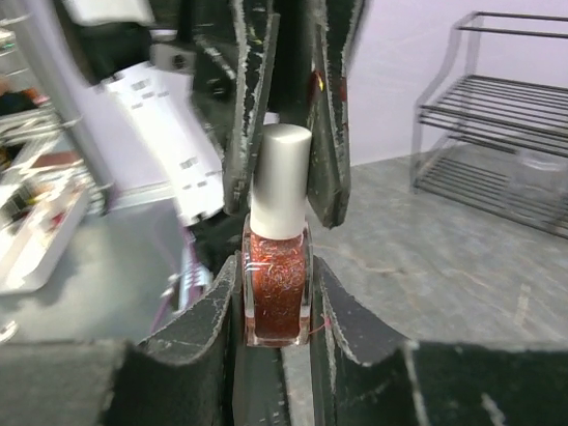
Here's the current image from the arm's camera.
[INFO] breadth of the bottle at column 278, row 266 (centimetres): 2
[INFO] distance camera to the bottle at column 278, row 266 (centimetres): 11
